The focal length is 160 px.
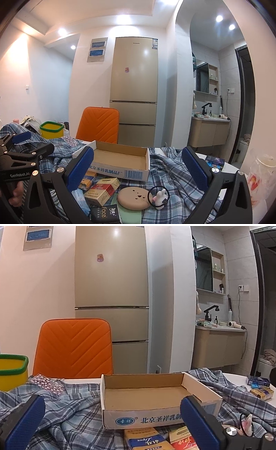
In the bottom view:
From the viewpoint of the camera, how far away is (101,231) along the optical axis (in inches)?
37.78

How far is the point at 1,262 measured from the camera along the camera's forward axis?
1.111 m

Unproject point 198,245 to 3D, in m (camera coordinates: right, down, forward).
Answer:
(0.813, -1.170, 1.705)

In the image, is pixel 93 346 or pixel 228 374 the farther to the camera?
pixel 93 346

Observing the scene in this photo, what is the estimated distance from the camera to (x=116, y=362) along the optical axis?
1.153 m

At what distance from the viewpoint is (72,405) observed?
29.8 centimetres

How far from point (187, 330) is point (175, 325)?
13.1cm

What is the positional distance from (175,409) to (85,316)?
92.1 cm

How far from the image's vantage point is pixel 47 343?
64.9cm

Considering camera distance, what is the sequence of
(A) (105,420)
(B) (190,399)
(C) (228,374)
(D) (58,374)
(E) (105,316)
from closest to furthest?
1. (B) (190,399)
2. (A) (105,420)
3. (C) (228,374)
4. (D) (58,374)
5. (E) (105,316)

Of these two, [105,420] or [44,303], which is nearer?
[105,420]

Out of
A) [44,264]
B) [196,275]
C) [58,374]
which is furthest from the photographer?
[196,275]

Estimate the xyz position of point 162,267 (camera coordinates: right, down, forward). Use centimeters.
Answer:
(25.3, -66.7, 143.0)

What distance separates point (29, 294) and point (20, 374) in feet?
4.524

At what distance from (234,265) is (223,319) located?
816 millimetres

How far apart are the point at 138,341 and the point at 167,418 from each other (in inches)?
36.75

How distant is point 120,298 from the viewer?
1.087 m

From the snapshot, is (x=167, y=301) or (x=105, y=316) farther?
(x=167, y=301)

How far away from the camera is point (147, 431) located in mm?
237

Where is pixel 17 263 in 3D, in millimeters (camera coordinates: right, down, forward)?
(-1193, -812, 1186)

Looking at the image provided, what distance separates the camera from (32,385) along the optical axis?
0.319 metres

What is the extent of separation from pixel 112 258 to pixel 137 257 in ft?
0.609

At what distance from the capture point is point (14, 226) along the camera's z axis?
107.0 centimetres
